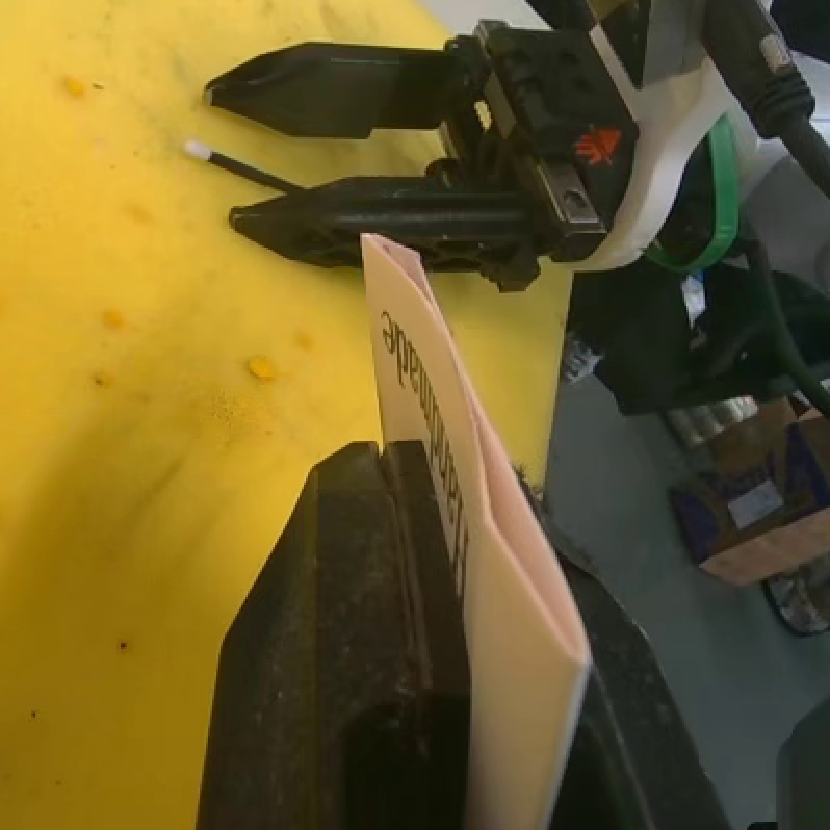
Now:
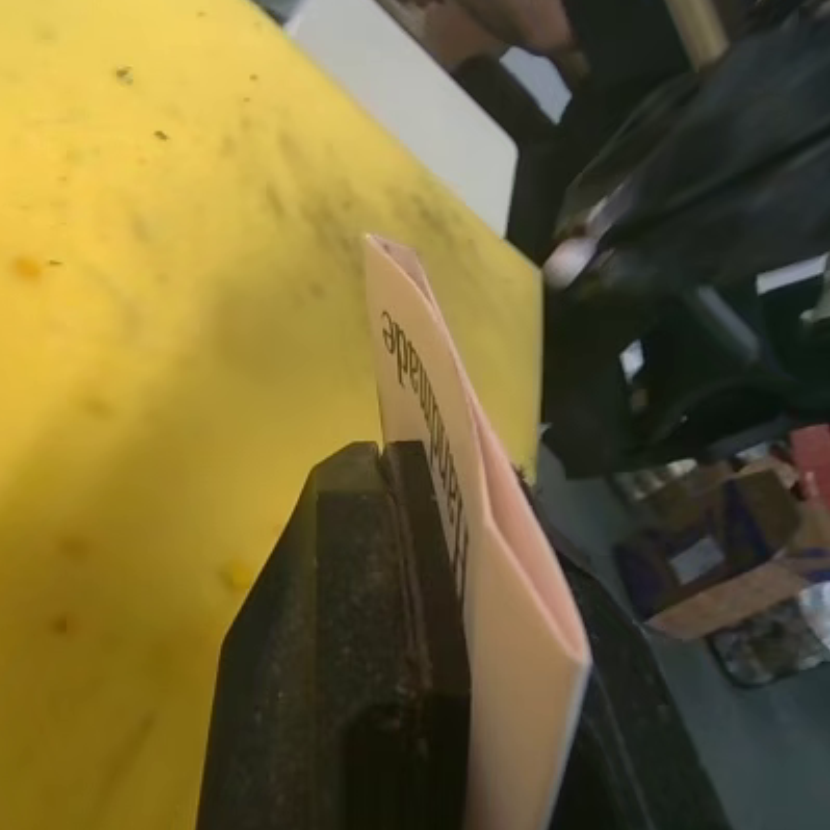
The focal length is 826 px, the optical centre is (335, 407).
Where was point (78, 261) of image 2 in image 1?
[120, 86]
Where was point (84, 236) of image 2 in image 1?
[126, 66]
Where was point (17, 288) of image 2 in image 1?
[64, 101]
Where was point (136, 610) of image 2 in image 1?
[169, 376]
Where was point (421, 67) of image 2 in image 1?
out of view
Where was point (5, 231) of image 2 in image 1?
[52, 53]
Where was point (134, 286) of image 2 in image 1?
[173, 114]
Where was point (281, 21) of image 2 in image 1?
out of view
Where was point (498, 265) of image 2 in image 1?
hidden
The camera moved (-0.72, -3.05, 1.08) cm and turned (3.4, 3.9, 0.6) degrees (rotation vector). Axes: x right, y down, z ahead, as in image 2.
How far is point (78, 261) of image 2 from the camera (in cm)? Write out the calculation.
Same point in image 1: (120, 86)
Lens distortion: small
Without the rotation = (120, 86) rotated by (-3.4, -3.9, -0.6) degrees = (61, 138)
Disparity in y = 138 − 261 = -123 px
Pixels from centre = 138 − 407 = -269 px
Depth = (focal length × move down − pixels from centre × move ahead) / disparity = (826 × (-3.05) − (-269) × 1.08) / (-123) = (-2519.3 − (-290.52)) / (-123) = -2228.78 / (-123) = 18.1 cm
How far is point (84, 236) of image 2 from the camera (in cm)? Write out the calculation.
Same point in image 1: (126, 66)
Lens distortion: small
Without the rotation = (126, 66) rotated by (-3.4, -3.9, -0.6) degrees = (67, 118)
Disparity in y = 118 − 236 = -118 px
Pixels from centre = 118 − 407 = -289 px
Depth = (focal length × move down − pixels from centre × move ahead) / disparity = (826 × (-3.05) − (-289) × 1.08) / (-118) = (-2519.3 − (-312.12)) / (-118) = -2207.18 / (-118) = 18.7 cm
